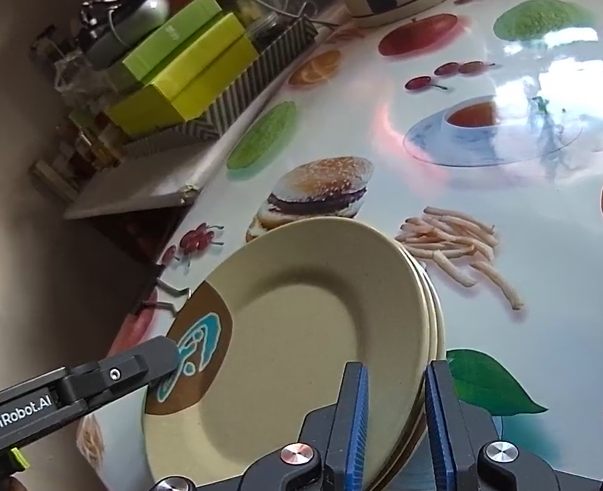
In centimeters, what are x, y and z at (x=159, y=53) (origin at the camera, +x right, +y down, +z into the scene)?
(-19.2, -24.1, 45.7)

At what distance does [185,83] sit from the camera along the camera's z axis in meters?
0.460

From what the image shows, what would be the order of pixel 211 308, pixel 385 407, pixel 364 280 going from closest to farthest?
pixel 385 407 → pixel 364 280 → pixel 211 308

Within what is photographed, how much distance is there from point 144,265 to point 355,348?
104.2 cm

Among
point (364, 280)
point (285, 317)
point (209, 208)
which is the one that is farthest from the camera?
point (209, 208)

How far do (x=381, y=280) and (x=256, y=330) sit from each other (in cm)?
6.8

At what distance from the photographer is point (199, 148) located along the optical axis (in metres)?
0.479

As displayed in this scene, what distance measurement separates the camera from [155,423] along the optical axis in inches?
6.92

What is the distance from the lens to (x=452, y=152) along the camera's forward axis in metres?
0.215

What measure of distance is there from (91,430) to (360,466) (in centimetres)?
28.4

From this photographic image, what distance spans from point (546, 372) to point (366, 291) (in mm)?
75

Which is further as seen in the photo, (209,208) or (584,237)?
(209,208)

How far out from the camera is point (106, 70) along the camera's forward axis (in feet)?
1.690

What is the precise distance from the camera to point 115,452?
240mm

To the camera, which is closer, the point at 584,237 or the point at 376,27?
the point at 584,237

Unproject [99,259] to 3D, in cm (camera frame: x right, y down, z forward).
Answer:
(-55.8, 2.9, 101.3)

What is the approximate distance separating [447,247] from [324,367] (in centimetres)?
8.0

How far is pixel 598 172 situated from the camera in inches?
5.89

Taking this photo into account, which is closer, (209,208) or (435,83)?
(435,83)

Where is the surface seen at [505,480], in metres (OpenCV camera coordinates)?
(0.036, 0.045, 0.060)

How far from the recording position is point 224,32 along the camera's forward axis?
1.559 ft

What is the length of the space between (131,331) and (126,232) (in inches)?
30.28

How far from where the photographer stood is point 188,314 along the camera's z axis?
21.4 centimetres
